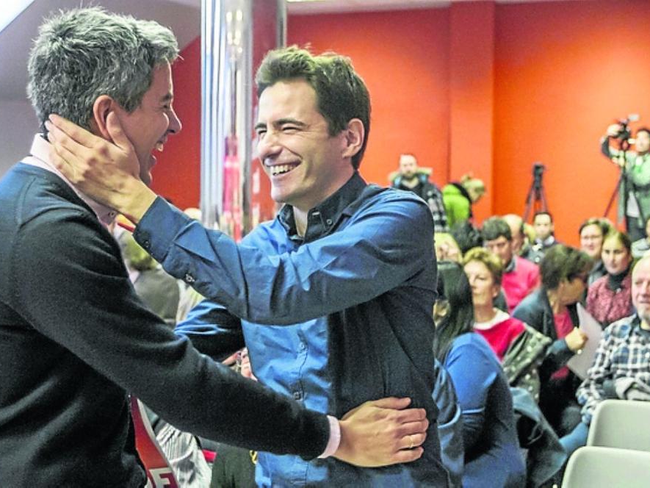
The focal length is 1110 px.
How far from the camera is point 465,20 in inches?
487

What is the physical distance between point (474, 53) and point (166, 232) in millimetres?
11123

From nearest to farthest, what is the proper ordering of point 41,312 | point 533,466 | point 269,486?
point 41,312, point 269,486, point 533,466

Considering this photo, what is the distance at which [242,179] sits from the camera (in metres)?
5.34

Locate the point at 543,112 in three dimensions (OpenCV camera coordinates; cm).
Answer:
(244, -146, 1247)

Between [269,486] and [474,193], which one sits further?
[474,193]

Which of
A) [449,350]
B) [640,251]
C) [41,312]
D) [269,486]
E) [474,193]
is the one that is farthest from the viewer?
[474,193]

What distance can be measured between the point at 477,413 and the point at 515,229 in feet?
14.9

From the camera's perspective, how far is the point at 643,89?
479 inches

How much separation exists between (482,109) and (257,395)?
11157 millimetres

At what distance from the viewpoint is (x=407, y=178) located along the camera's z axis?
925 centimetres

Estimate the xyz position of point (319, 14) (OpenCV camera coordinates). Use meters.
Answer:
(-0.07, -2.73, 13.21)

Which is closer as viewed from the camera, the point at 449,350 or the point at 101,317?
the point at 101,317

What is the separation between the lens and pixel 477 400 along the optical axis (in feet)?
10.3

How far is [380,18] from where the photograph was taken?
12927 mm

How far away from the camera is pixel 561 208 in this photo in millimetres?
12338

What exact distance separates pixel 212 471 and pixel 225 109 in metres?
2.25

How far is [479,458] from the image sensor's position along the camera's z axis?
3.19 metres

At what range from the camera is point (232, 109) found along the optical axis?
17.0ft

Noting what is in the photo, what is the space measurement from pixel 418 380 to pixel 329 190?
35 cm

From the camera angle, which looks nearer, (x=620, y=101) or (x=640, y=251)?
(x=640, y=251)

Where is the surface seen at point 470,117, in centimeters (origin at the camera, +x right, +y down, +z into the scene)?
(162, -140, 1245)

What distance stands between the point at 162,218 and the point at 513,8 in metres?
11.3
